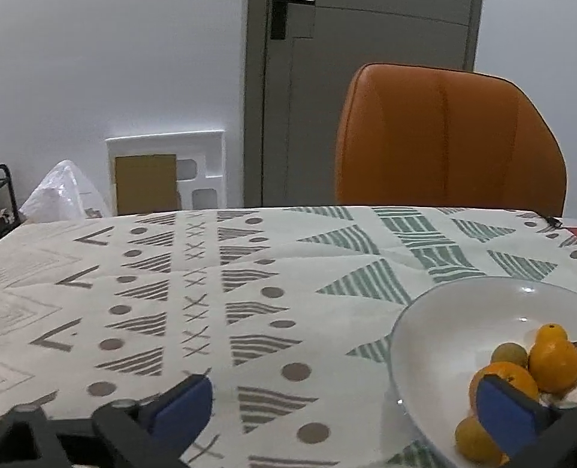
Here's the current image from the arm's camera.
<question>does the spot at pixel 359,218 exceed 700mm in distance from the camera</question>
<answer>no</answer>
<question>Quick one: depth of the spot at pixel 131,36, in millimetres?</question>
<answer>That's 1462mm.</answer>
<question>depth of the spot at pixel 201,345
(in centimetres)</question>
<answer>Depth: 29.2cm.</answer>
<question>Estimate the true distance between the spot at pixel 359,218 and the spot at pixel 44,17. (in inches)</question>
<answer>Roughly 62.3in in a straight line.</answer>
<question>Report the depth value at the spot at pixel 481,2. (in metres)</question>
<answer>Somewhere near 1.488m.</answer>
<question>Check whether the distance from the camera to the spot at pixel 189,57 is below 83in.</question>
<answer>yes</answer>
